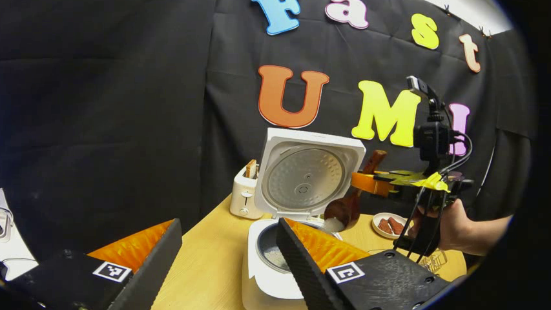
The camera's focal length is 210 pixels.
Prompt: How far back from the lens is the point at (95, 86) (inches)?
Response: 16.4 in

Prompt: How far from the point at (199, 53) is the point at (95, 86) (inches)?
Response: 19.3 in

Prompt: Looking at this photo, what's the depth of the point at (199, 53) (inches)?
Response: 29.7 in

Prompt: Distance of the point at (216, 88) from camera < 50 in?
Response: Yes

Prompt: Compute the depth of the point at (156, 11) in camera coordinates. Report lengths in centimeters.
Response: 48.9 cm

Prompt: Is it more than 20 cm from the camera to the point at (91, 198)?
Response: Yes

